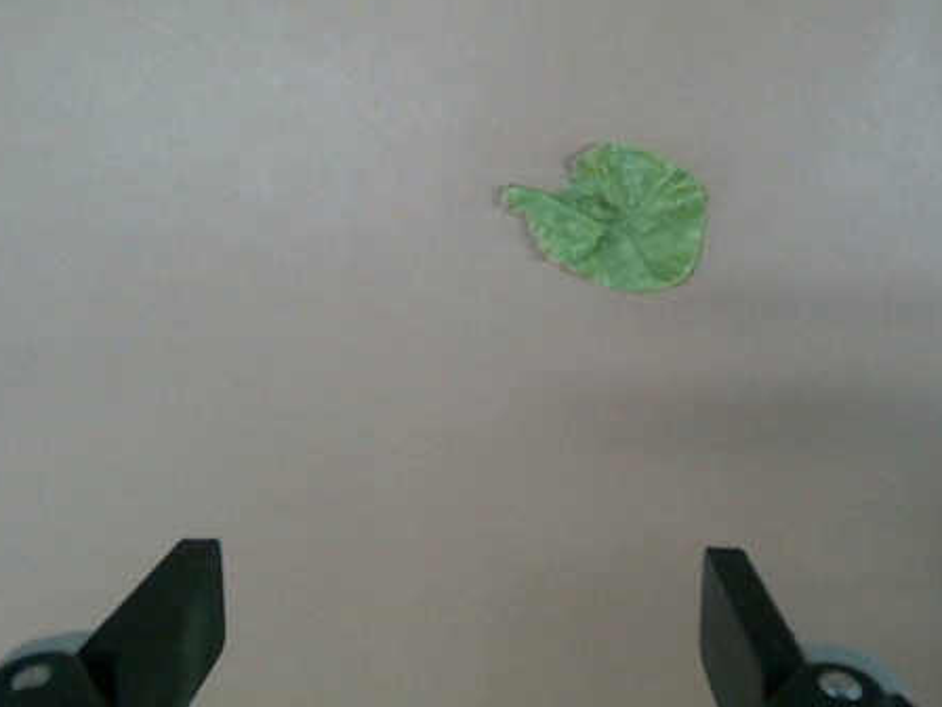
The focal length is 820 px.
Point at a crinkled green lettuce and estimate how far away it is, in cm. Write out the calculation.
Pixel: (623, 226)
Opposite edges: (576, 271), (637, 149)
Size in the image = √((637 − 576)² + (271 − 149)²) = 136 px
Real size ≈ 10.0 cm
Depth = focal length × real size ÷ size in the image = 820 × 10.0 ÷ 136 = 60.3 cm
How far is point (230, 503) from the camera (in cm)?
62.5
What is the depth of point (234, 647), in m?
0.64
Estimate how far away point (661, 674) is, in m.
0.64
